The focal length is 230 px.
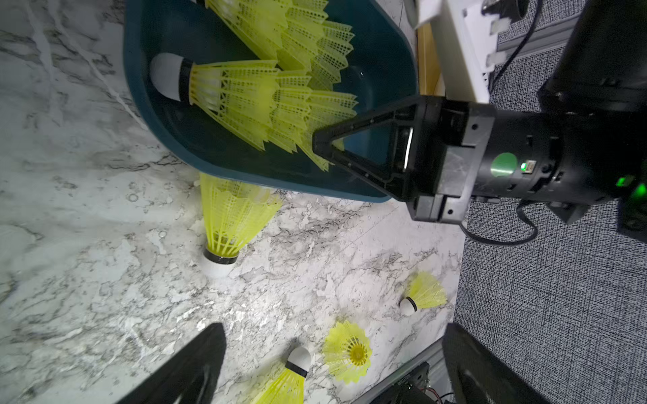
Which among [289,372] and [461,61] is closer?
[461,61]

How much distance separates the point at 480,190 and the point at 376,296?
258 millimetres

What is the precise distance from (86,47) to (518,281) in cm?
79.7

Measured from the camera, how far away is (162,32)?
15.4 cm

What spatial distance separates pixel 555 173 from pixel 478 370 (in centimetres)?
12.9

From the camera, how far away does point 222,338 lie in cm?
9.4

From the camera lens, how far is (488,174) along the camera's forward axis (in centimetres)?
13.9

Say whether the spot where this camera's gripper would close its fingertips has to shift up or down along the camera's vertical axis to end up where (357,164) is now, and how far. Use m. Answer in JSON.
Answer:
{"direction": "up", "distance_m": 0.077}

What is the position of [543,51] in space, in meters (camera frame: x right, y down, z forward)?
(0.523, -0.357, 0.553)

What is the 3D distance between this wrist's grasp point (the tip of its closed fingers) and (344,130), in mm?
113

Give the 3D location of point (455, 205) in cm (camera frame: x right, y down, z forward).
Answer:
(7.1, 0.0, 12.7)

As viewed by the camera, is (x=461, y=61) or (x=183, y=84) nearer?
(x=461, y=61)

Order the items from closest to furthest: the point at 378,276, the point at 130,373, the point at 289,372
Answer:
1. the point at 130,373
2. the point at 289,372
3. the point at 378,276

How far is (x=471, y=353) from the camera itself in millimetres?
75

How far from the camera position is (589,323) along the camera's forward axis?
18.67 inches

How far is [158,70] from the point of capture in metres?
0.14

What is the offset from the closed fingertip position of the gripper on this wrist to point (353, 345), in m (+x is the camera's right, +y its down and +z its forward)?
(0.033, 0.132, 0.219)

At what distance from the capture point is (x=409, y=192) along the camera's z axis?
0.14m

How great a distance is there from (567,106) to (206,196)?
0.24 meters

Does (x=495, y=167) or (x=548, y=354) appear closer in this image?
(x=495, y=167)

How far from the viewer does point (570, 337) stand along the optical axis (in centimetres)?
49.3

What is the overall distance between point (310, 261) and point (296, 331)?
7.8 centimetres

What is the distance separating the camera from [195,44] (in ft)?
0.55

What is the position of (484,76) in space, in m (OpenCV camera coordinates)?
(0.089, -0.070, 0.130)

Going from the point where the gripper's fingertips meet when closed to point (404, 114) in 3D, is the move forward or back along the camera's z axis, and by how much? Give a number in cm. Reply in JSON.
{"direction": "forward", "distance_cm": 4.2}

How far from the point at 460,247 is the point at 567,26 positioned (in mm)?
526

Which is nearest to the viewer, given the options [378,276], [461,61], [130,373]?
[461,61]
